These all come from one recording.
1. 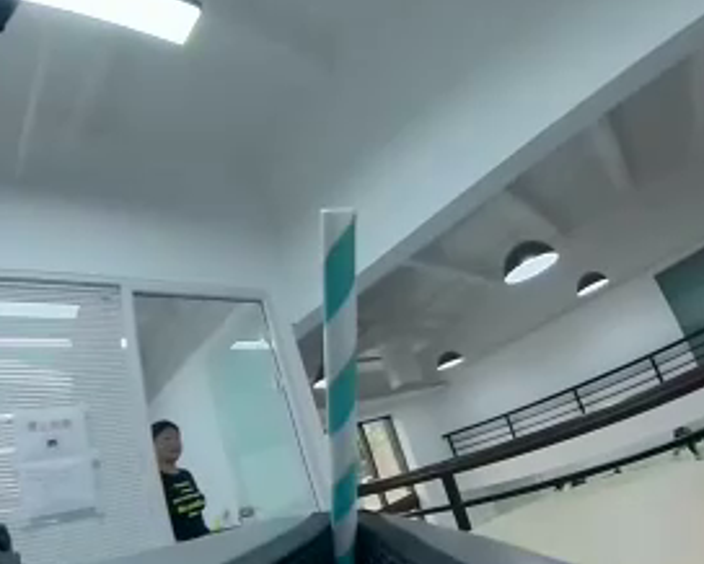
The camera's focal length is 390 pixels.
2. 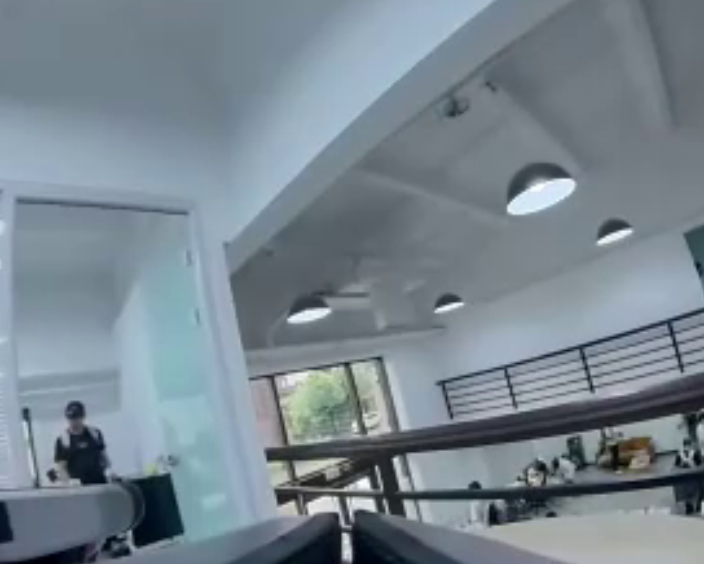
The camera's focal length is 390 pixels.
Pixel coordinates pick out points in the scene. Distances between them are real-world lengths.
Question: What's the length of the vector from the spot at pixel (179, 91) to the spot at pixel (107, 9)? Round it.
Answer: 0.7 metres

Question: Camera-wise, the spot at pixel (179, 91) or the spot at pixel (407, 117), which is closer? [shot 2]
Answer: The spot at pixel (407, 117)

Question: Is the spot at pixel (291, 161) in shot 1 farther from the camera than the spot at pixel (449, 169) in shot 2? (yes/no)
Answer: No

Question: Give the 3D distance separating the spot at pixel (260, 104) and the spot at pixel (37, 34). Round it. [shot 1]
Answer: 1.5 metres

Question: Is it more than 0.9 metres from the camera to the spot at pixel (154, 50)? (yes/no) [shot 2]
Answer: Yes

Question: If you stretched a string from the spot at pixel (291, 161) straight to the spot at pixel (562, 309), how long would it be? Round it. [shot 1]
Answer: 5.9 metres

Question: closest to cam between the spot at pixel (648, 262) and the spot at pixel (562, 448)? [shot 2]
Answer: The spot at pixel (648, 262)

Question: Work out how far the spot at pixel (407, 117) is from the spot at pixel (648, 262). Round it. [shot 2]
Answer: 5.9 metres

